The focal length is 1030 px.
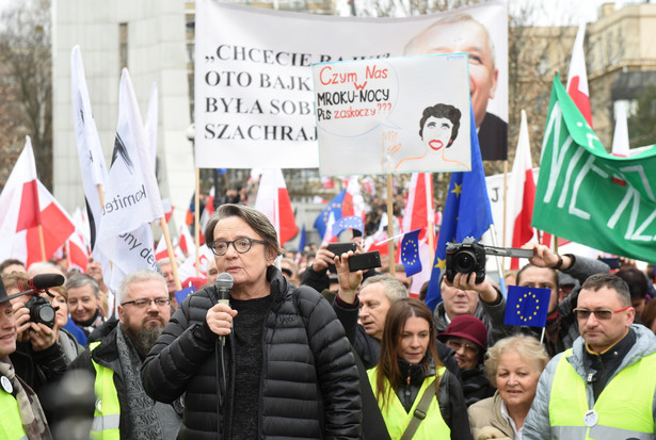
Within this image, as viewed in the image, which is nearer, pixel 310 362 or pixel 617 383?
pixel 310 362

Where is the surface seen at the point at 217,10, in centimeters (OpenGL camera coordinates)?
(-97, 184, -905)

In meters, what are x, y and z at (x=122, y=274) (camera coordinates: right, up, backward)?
(-1.60, -0.42, -8.04)

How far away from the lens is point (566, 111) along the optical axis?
7.64 m

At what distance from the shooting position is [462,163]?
7.59 meters

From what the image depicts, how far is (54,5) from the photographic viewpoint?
148 feet

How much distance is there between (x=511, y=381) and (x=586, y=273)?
105cm

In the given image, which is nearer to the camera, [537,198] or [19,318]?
[19,318]

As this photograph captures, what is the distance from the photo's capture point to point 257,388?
4086mm

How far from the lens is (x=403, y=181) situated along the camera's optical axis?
2212 cm

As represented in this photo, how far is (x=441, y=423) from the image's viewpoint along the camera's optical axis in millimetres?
5199

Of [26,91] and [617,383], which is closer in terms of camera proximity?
[617,383]

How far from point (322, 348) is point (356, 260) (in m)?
1.12

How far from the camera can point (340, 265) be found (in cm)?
533

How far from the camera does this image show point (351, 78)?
7.81m

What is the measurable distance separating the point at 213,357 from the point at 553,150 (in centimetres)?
411

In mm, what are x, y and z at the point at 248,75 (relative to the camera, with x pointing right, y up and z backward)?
(-697, 1264, -9008)

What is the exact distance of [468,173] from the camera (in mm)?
7832

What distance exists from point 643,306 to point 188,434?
397 centimetres

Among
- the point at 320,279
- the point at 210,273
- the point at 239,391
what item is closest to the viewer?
the point at 239,391

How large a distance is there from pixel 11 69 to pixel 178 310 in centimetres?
4367

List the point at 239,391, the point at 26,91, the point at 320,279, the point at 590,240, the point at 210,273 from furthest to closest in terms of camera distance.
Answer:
the point at 26,91, the point at 210,273, the point at 590,240, the point at 320,279, the point at 239,391

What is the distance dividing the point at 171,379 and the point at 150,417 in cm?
117
